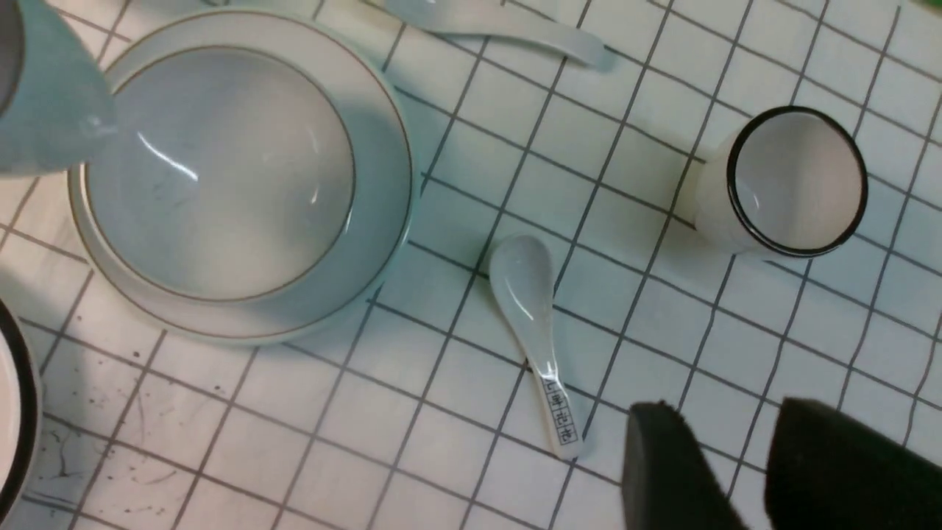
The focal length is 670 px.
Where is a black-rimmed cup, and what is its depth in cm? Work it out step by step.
Position in the image: (783, 177)
Opposite edges: (781, 107), (781, 257)
Apparent size = 257 - 107 = 150 px
Physical size ≈ 7.7 cm
Distance from the camera = focal length * physical size / apparent size = 670 * 7.7 / 150 = 34.4 cm
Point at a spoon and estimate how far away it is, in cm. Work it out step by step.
Position in the image: (521, 269)
Opposite edges: (514, 236), (550, 442)
Apparent size = sqrt((550 - 514)^2 + (442 - 236)^2) = 209 px
Physical size ≈ 12.0 cm
Distance from the camera = focal length * physical size / apparent size = 670 * 12.0 / 209 = 38.5 cm
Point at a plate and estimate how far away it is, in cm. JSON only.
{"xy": [269, 319], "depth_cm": 34.8}
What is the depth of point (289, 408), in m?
0.362
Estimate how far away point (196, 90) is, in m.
0.335
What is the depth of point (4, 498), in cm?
31.9
